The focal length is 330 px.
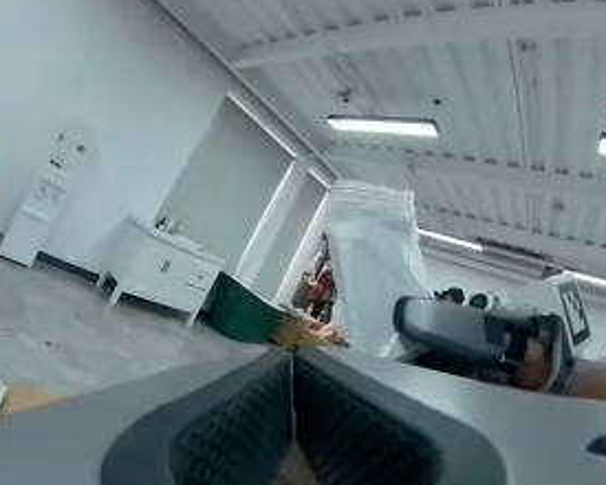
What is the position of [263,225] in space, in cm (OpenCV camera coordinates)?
(-57.7, -23.5, 480.1)

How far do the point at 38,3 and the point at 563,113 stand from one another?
4.60 m

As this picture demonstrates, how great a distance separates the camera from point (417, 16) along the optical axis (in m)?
1.95

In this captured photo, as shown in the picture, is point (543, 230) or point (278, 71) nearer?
point (278, 71)

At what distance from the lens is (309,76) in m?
3.35

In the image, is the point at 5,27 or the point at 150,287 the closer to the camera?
the point at 5,27

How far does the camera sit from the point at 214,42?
3157 mm

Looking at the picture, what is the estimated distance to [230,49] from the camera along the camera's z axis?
10.810 feet

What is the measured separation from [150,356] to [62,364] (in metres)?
0.85

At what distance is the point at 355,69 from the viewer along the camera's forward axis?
289.0 cm

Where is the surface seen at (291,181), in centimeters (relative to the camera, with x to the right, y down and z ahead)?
(-16.6, -91.6, 494.9)

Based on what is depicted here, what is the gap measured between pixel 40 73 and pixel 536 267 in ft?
21.99

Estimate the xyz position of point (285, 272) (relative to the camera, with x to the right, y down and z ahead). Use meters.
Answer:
(-0.285, 0.490, 5.430)

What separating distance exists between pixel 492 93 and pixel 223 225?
3426 mm

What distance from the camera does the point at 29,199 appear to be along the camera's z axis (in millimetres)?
2253

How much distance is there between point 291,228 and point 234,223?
1.10 m

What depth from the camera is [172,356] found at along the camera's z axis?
8.799 feet

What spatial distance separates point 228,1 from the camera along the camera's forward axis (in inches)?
102.21

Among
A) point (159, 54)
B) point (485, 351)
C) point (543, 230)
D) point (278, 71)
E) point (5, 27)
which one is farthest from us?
point (543, 230)

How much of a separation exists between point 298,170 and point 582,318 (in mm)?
4887

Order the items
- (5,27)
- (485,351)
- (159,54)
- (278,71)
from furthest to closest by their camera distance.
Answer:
(278,71) → (159,54) → (5,27) → (485,351)

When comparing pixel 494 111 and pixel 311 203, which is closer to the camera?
pixel 494 111

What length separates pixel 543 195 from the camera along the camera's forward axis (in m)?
3.41
